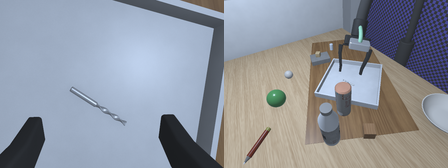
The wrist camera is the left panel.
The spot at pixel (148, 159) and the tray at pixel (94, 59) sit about 115 millimeters from each other.
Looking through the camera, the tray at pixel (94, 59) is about 190 millimeters away.
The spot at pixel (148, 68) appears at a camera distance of 204 millimeters.
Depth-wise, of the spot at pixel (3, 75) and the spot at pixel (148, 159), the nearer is the spot at pixel (3, 75).
